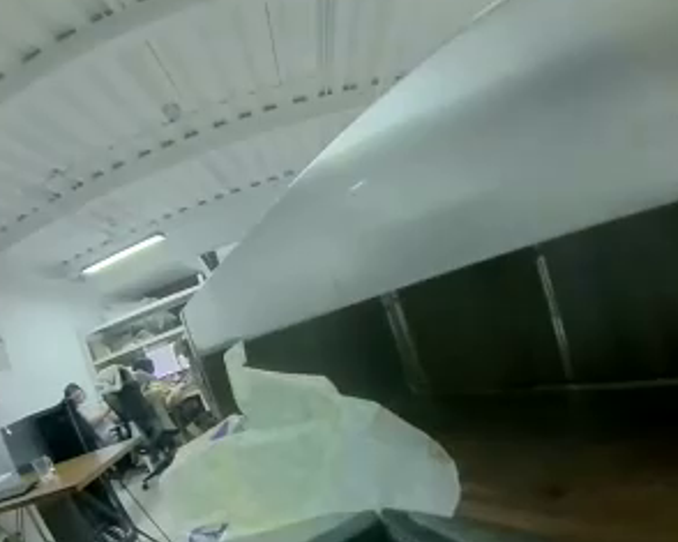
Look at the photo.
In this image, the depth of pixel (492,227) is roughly 12.3 cm.
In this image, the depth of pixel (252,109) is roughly 316.9 cm.
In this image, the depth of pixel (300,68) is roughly 283.7 cm.
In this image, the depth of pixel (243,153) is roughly 378.7 cm.
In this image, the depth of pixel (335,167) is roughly 17.8 cm.
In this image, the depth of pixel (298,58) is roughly 270.9 cm.
